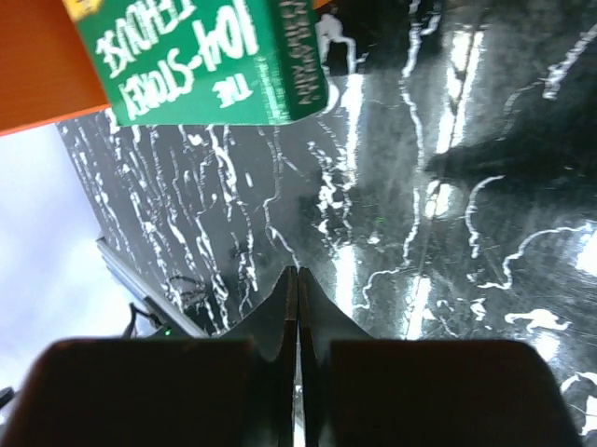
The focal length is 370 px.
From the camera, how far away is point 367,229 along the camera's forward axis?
0.642 feet

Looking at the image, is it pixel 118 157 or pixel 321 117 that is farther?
pixel 118 157

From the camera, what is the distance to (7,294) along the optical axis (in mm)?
662

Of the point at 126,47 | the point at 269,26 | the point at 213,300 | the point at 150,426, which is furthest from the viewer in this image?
the point at 213,300

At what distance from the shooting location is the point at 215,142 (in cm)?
26.2

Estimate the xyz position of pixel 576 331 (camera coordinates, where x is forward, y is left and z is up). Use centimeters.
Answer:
(14.2, -10.8, -4.1)

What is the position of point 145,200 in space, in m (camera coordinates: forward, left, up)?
(0.423, 0.183, 0.031)

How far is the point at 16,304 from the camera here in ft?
2.23

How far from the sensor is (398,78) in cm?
14.5

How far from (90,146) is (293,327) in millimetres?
492

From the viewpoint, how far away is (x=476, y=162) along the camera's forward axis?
13.9 cm

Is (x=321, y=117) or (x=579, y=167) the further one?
(x=321, y=117)

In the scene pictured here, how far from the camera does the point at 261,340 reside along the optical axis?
7.8cm

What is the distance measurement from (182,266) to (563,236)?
396mm

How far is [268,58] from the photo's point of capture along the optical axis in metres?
0.11

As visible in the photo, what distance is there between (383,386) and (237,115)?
0.374 ft

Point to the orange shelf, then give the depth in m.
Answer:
(37, 65), 0.179 m

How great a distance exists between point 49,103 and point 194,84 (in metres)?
0.10
